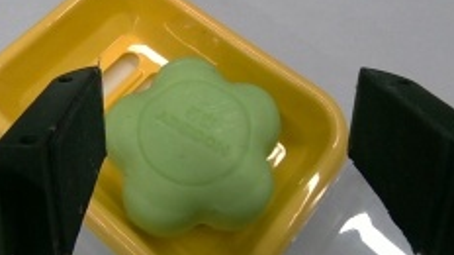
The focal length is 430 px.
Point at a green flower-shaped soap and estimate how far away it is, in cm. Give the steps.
Pixel: (192, 142)
Endpoints: (186, 57), (202, 223)
Size in pixels = √((202 − 186)² + (223 − 57)²) = 167 px
Real size ≈ 6.0 cm
Depth = focal length × real size ÷ size in pixels = 430 × 6.0 ÷ 167 = 15.4 cm
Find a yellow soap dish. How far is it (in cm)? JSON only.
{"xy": [22, 67], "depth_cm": 17.6}
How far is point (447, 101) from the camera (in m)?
0.201
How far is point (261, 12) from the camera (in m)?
0.226
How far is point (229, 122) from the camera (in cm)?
14.6
